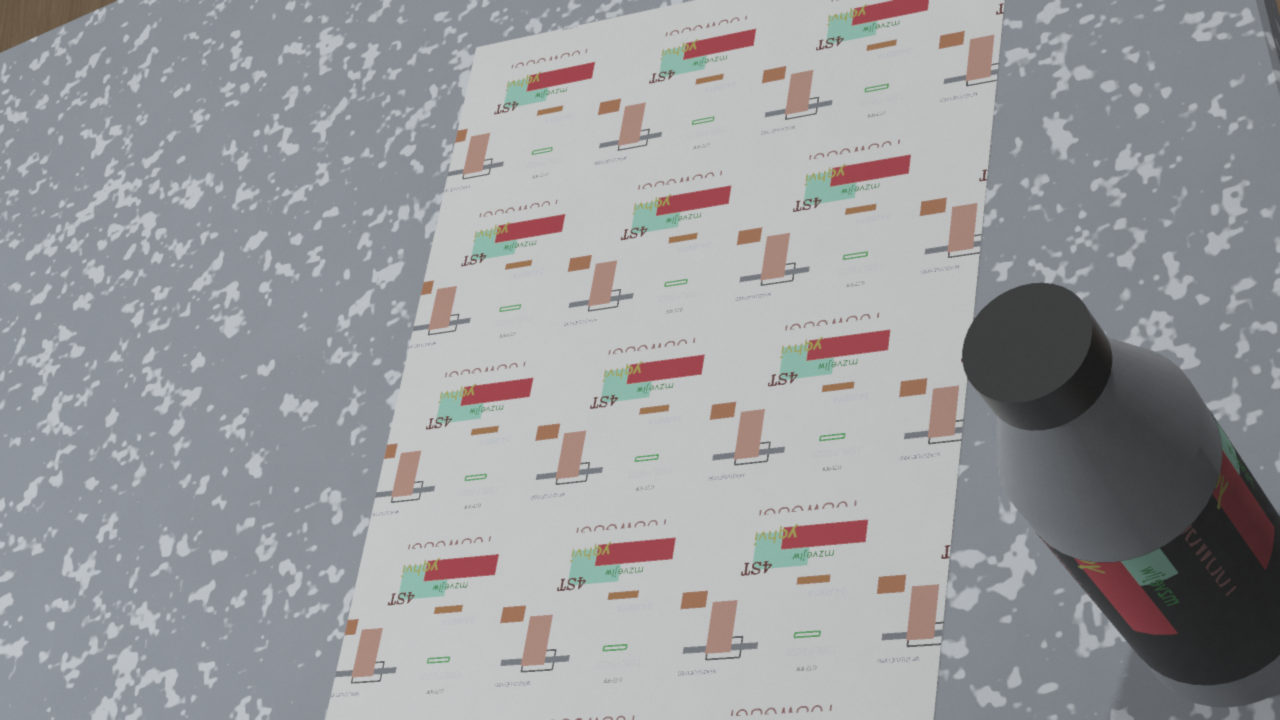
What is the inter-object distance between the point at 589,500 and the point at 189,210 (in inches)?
9.93

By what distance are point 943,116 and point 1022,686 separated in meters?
0.201

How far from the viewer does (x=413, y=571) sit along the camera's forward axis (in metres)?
0.790

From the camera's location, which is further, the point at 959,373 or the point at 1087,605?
the point at 959,373

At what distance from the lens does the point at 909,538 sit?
70.3 centimetres

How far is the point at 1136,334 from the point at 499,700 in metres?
0.221

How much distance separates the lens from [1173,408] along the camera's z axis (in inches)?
21.60

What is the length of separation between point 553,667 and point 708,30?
0.237m

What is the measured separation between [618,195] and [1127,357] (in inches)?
12.21

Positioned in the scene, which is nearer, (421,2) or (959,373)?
(959,373)

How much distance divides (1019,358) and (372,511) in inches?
13.10

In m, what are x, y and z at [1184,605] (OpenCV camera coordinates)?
(0.130, 0.058, 0.582)

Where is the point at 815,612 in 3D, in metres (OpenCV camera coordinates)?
(0.051, 0.073, 0.706)

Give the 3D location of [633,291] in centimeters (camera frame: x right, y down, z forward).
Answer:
(-0.2, -2.2, 80.3)

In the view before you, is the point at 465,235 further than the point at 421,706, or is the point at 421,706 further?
the point at 465,235

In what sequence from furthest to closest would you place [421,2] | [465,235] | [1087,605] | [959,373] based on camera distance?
[421,2] → [465,235] → [959,373] → [1087,605]

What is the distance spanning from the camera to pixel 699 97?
32.78 inches

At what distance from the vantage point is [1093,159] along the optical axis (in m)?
0.738

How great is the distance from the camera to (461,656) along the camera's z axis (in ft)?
2.501

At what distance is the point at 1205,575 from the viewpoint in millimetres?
575

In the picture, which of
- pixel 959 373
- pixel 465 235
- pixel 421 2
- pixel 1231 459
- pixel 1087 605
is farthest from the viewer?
pixel 421 2

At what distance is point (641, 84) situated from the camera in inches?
33.45

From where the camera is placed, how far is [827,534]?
0.717 m
